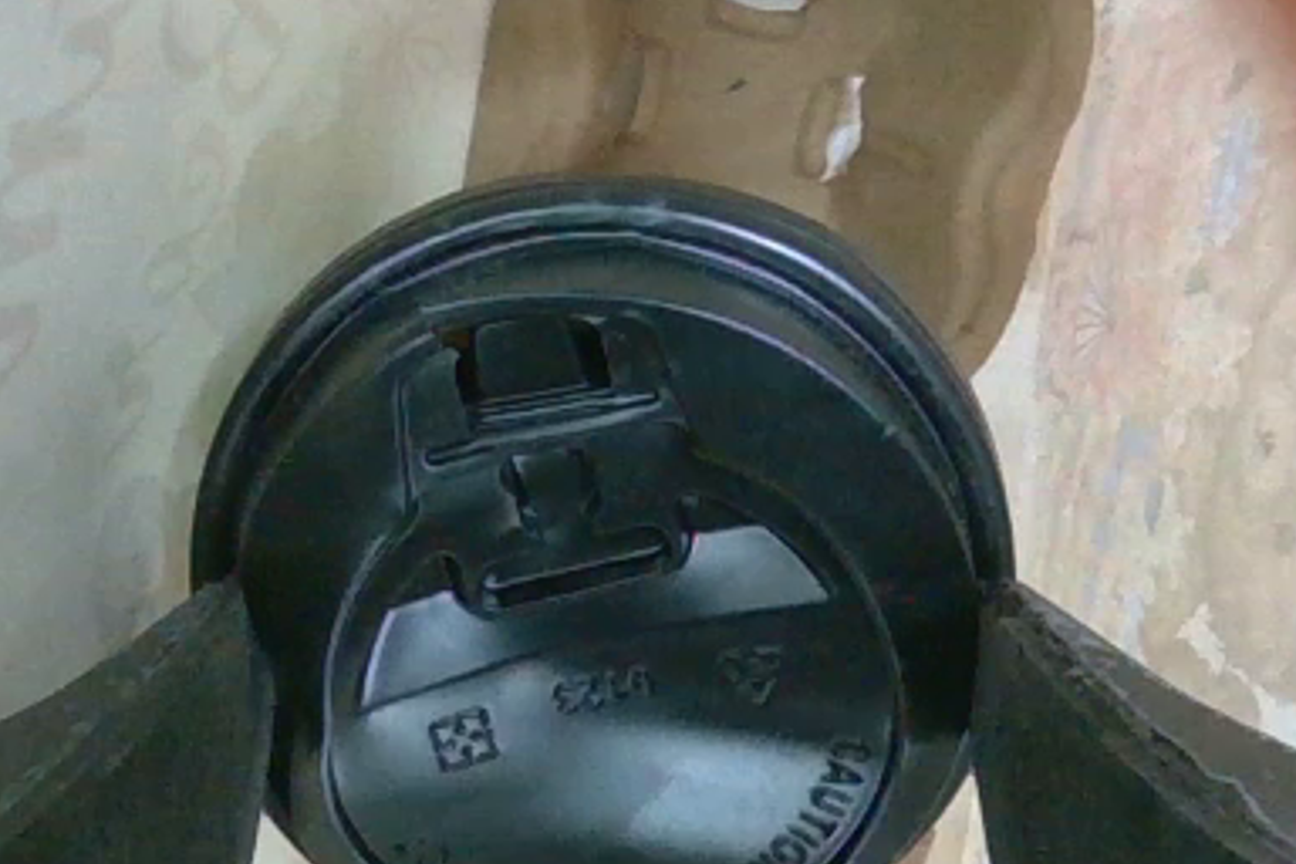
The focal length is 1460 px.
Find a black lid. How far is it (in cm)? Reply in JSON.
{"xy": [599, 501], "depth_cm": 13.7}
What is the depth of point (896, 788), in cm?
14.4
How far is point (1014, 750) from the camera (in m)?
0.130
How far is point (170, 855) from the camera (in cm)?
11.1
